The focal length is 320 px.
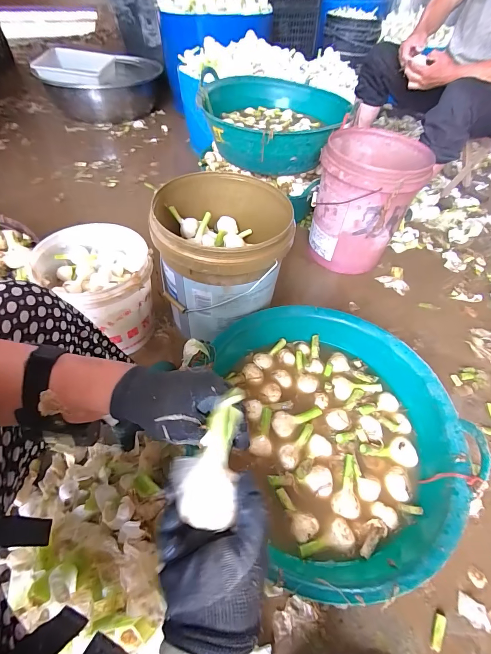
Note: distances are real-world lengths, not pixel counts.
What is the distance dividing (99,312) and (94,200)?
2.845 feet

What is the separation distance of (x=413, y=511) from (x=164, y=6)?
1.912 meters

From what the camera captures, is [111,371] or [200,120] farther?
[200,120]

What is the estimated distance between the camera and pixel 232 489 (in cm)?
26.9

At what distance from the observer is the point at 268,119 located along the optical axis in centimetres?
113.6

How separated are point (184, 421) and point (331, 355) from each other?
0.565m

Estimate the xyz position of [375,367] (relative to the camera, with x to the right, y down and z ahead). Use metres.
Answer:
(0.308, 0.097, 0.765)

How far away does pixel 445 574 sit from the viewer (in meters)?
0.614

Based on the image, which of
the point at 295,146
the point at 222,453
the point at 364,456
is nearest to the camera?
the point at 222,453

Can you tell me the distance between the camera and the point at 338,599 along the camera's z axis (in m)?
0.449

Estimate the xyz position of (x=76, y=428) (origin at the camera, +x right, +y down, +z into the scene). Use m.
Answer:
(-0.171, 0.102, 0.325)

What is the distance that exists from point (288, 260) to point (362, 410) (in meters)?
0.604

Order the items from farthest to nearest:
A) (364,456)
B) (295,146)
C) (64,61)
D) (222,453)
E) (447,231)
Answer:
(64,61)
(447,231)
(295,146)
(364,456)
(222,453)

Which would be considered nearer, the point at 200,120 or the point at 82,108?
the point at 200,120

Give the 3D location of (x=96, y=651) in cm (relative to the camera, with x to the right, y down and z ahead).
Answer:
(-9.8, 21.4, 21.2)

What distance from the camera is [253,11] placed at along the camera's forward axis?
1361 mm

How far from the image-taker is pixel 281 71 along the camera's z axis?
4.234 ft

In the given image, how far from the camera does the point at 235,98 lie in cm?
114.8

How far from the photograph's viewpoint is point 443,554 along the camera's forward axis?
1.580 feet

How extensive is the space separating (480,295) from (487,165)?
994mm

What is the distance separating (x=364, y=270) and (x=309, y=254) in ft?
0.639

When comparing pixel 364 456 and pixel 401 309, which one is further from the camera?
pixel 401 309

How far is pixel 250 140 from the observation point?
93.5cm
